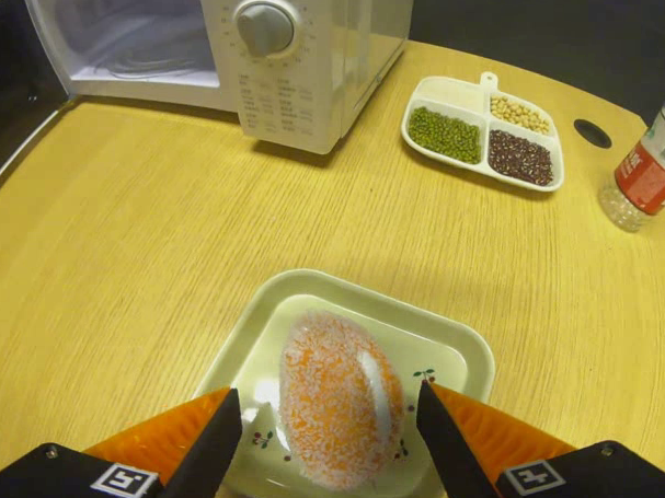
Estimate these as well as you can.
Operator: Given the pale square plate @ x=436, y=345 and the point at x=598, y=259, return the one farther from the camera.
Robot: the point at x=598, y=259
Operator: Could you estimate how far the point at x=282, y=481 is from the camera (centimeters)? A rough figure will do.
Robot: It's about 15 centimeters away.
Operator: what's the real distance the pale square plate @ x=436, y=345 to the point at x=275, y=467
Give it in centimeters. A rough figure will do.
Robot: ~12 centimeters
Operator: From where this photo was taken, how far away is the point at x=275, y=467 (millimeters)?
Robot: Approximately 153 millimeters.
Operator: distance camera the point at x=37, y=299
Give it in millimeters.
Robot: I'd estimate 194 millimeters.
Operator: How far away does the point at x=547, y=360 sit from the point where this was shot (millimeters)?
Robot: Depth: 186 millimeters.
